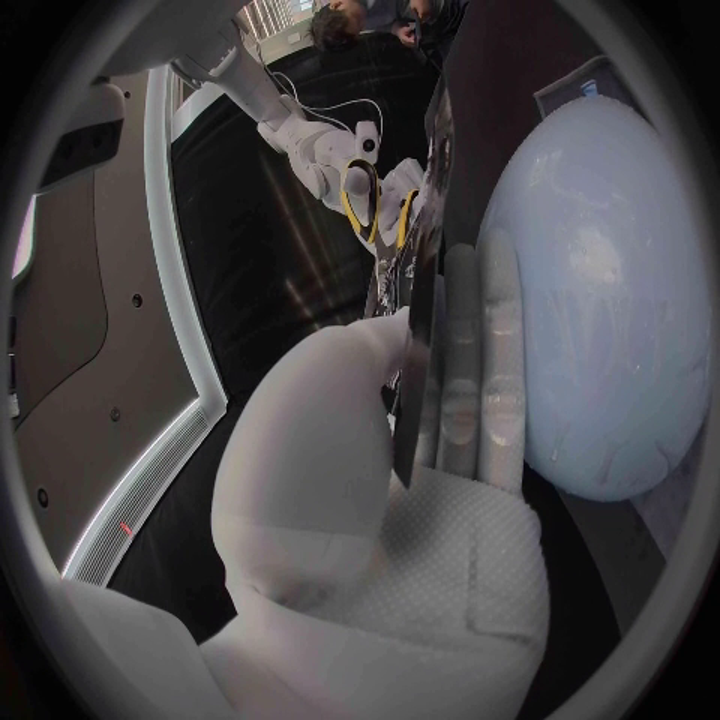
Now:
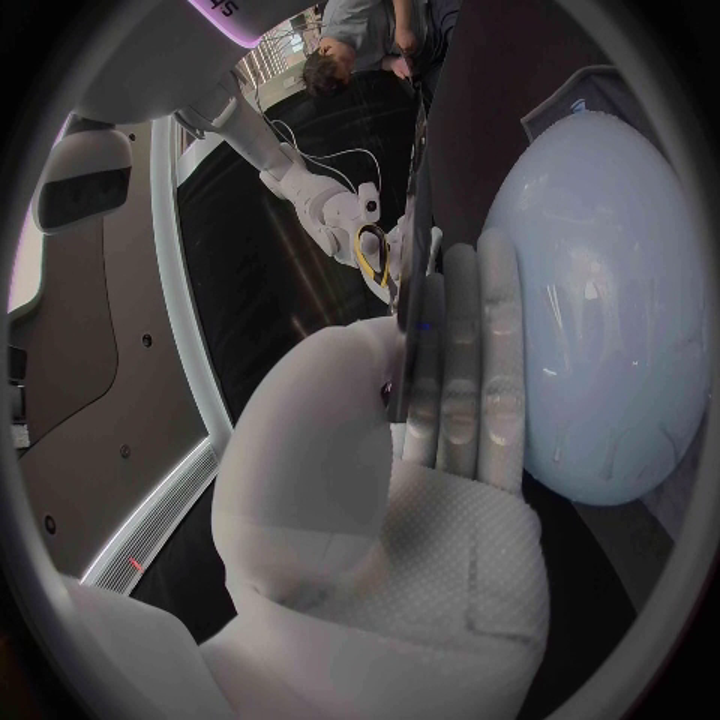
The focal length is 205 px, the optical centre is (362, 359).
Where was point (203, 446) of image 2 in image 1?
[193, 407]
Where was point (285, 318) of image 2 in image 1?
[278, 280]
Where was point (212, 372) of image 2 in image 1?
[202, 333]
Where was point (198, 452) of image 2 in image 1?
[188, 413]
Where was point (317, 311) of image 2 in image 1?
[311, 274]
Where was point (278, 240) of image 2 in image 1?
[274, 199]
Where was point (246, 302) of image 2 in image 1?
[239, 261]
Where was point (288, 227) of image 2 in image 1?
[285, 186]
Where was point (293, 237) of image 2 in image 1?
[289, 197]
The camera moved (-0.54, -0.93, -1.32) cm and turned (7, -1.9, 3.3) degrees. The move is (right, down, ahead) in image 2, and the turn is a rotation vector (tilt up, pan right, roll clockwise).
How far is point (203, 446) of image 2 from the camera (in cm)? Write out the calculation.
Match in image 1: (193, 407)
Lens distortion: too large to triangulate
Depth ~ 108.6 cm
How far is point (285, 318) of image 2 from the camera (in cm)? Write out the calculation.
Match in image 1: (278, 280)
Lens distortion: too large to triangulate
Depth ~ 117.8 cm
